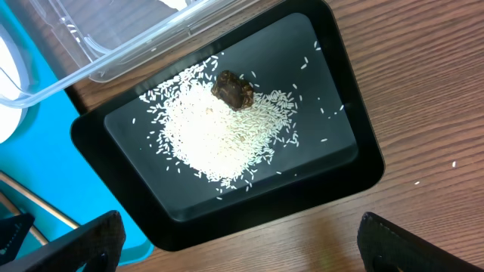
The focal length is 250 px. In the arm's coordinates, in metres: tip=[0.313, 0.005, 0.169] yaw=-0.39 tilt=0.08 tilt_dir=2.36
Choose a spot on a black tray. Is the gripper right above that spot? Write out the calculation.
Black tray: at (177, 211)
Spot straight below the gripper: (253, 104)
Gap right in the image ≈ -0.096 m
Gap up in the image ≈ -0.150 m
Image right, in the arm's axes = (cos(yaw), sin(yaw)) = (cos(-0.39), sin(-0.39)) = (0.925, -0.380)
Image up, in the arm's axes = (-sin(yaw), cos(yaw)) = (0.380, 0.925)
Move = gap right × image right + gap up × image up = -0.096 × (0.925, -0.380) + (-0.150) × (0.380, 0.925) = (-0.146, -0.102) m
Target = tip + move = (0.313, 0.005) + (-0.146, -0.102) = (0.167, -0.097) m
Distance to move = √((-0.146)² + (-0.102)²) = 0.178 m
Lined up (within 0.02 m)? 0.178 ≥ 0.02, so no
